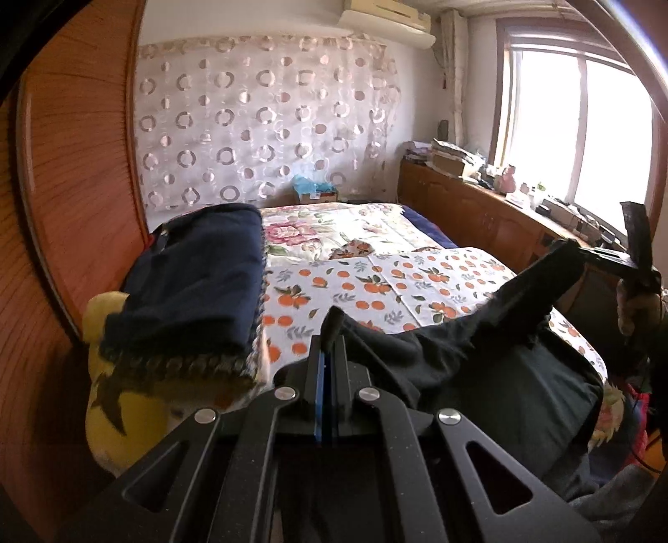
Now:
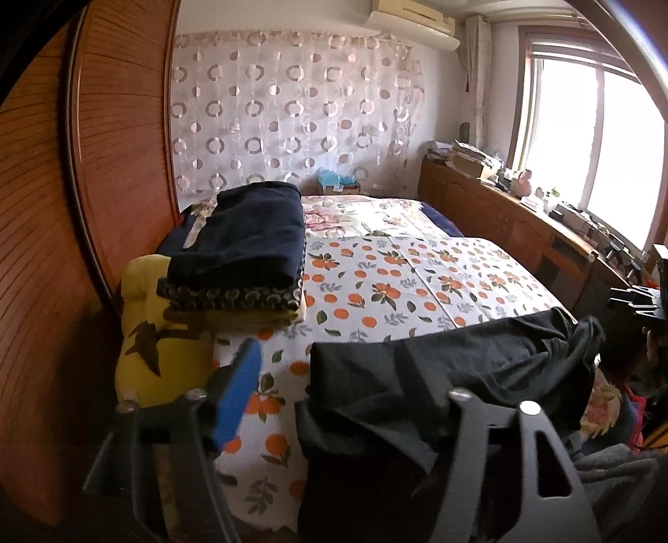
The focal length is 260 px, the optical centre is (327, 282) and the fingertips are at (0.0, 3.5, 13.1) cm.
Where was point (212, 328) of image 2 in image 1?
[164, 395]
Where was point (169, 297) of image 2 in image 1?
[112, 362]
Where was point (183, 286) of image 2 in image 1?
[124, 350]
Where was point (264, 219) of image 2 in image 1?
[213, 256]
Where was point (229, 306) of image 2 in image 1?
[174, 378]
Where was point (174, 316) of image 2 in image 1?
[122, 381]
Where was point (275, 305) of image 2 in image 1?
[227, 376]
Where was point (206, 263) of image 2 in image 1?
[143, 326]
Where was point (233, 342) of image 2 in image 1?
[187, 412]
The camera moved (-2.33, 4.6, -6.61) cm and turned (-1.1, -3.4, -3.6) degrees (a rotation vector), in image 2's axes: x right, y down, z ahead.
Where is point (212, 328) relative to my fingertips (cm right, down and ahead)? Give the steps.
In image 1: (164, 395)
Lens distortion: too large to triangulate
Depth by eye ≈ 28.3 cm
Right of the camera ≈ -13.6 cm
Down from the camera ≈ 5.4 cm
Offset = (right, down, depth) - fingertips = (-13.6, 5.4, 28.3) - (0.0, 3.5, 13.1) = (-13.6, 1.9, 15.2) cm
Is that point where the fingertips would close? no
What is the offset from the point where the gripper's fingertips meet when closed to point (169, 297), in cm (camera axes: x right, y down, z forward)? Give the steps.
In image 1: (112, 362)
Lens distortion: too large to triangulate
Depth by eye ≈ 26.2 cm
Right of the camera ≈ -18.4 cm
Down from the camera ≈ 1.7 cm
Offset = (right, down, depth) - fingertips = (-18.4, 1.7, 26.2) - (0.0, 3.5, 13.1) = (-18.4, -1.8, 13.1) cm
Is that point where the fingertips would close? no
